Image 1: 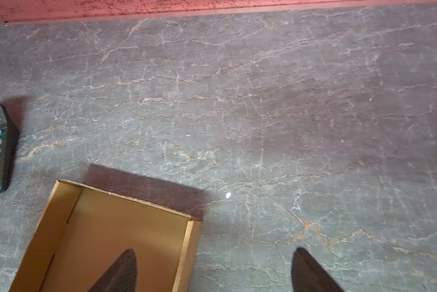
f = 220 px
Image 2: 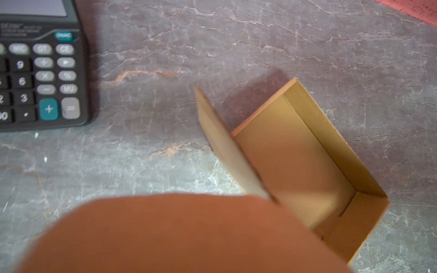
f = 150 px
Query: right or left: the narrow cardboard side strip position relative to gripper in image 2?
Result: right
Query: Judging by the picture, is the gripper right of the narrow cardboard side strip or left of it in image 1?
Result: right
